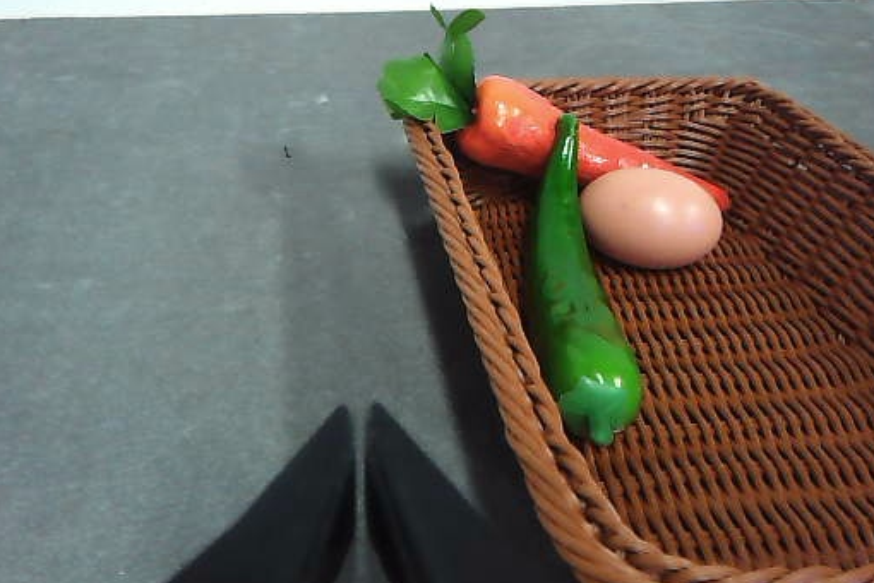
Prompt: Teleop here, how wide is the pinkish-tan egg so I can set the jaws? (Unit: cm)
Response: The pinkish-tan egg: about 5.8cm.

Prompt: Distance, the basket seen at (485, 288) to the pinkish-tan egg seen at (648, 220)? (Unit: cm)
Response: About 11.4cm, straight-line.

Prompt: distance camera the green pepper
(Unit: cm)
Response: About 27.0cm from the camera.

